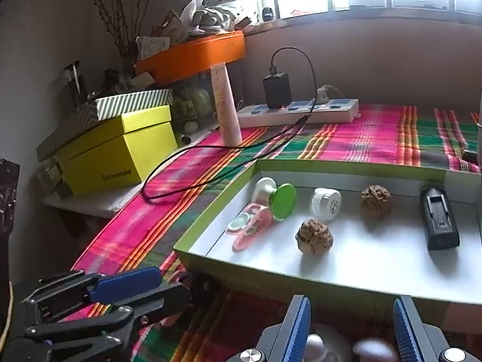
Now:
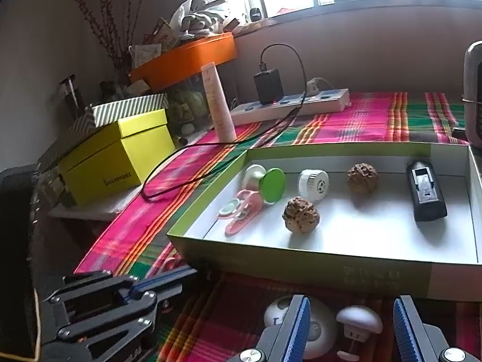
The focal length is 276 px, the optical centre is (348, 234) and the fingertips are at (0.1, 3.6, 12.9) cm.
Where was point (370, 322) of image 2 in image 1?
[385, 354]
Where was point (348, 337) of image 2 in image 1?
out of view
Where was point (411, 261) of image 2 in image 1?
[426, 297]
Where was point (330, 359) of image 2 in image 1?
out of view
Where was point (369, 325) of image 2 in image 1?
[385, 357]
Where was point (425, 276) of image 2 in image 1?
[439, 310]
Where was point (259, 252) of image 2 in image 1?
[271, 276]
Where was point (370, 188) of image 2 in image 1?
[383, 211]
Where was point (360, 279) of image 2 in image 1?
[375, 311]
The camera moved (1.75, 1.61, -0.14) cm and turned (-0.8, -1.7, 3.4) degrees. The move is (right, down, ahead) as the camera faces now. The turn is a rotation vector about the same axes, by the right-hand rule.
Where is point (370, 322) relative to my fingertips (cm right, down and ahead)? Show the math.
In image 1: (385, 354)
Lens distortion: too large to triangulate
Depth by eye ~ 13.7 cm
Right of the camera ~ 1.1 cm
Down from the camera ~ 4.6 cm
From the fingertips = (right, down, depth) - fingertips = (1.1, 4.6, 13.7) - (0.1, 3.6, 12.9) = (1.0, 1.0, 0.8) cm
Is that point where the fingertips would close? maybe
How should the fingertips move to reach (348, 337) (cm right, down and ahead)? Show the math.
In image 1: out of view, so can't triangulate
Depth by eye ~ 14.3 cm
Right of the camera ~ 0.0 cm
Down from the camera ~ 5.6 cm
From the fingertips = (right, down, depth) - fingertips = (0.0, 5.6, 14.3) - (0.1, 3.6, 12.9) = (-0.1, 2.0, 1.4) cm
Is that point where the fingertips would close? no
